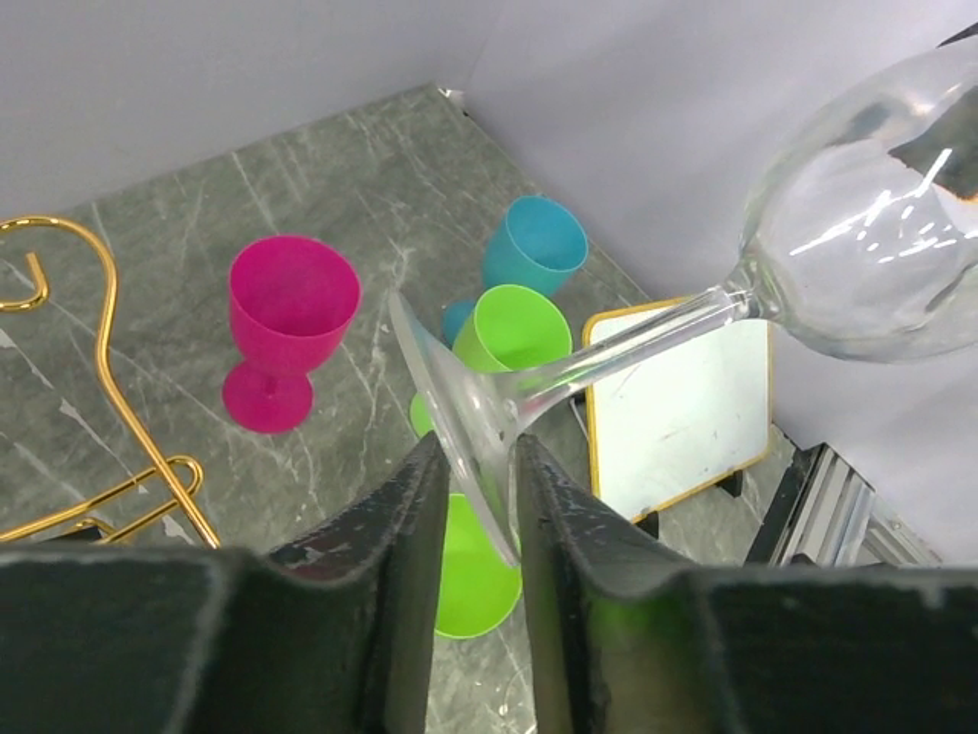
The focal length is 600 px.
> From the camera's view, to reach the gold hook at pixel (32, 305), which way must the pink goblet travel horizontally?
left
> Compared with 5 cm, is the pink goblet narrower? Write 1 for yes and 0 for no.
0
